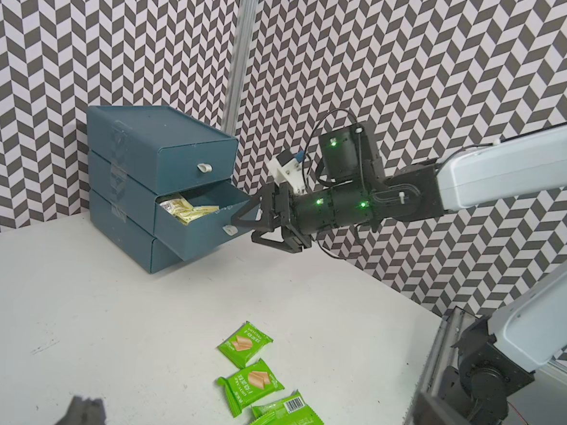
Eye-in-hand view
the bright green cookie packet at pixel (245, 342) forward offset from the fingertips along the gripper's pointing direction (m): 0.302
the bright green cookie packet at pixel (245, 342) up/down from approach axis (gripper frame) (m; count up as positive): -0.292
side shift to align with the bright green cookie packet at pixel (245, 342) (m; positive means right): 0.008
